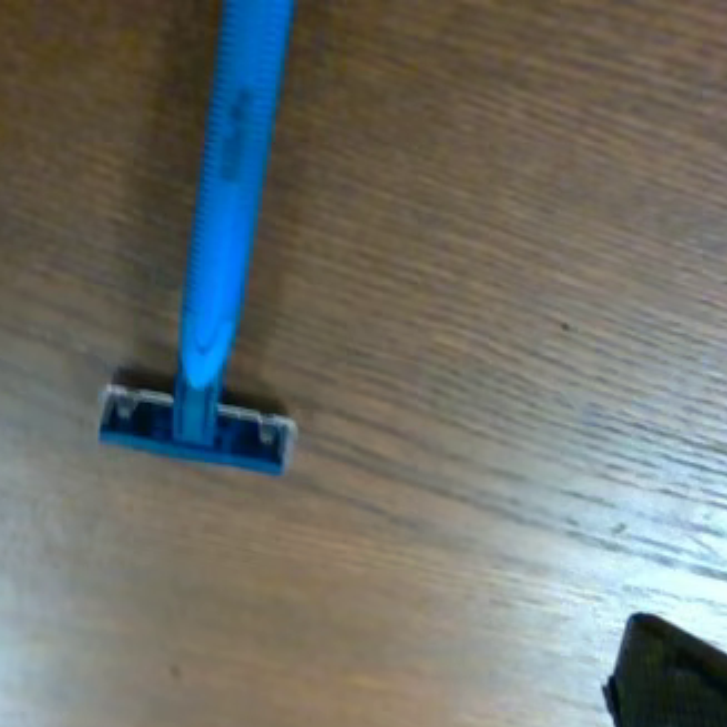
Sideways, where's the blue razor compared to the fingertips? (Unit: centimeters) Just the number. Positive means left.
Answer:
1.8
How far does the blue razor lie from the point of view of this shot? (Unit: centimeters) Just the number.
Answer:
14.8
